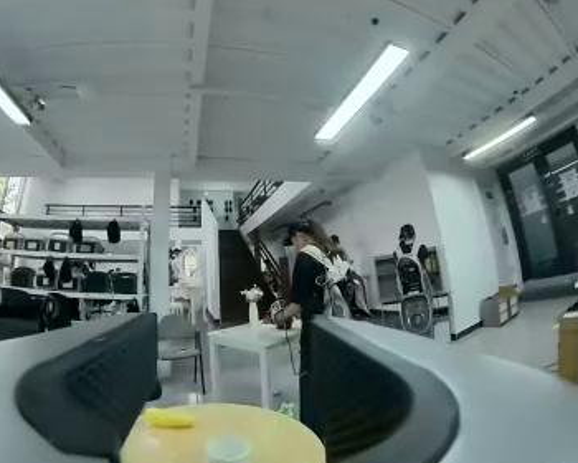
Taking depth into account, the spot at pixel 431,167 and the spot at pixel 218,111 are 3.49m apart.
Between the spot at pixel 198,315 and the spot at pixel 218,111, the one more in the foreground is the spot at pixel 218,111.
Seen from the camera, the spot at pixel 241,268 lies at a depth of 7.01m.
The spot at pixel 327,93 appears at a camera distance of 2.43m.
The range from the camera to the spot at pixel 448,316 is 3.19m.
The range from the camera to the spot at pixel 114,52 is 1.38m.
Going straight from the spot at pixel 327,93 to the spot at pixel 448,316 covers 3.20m.
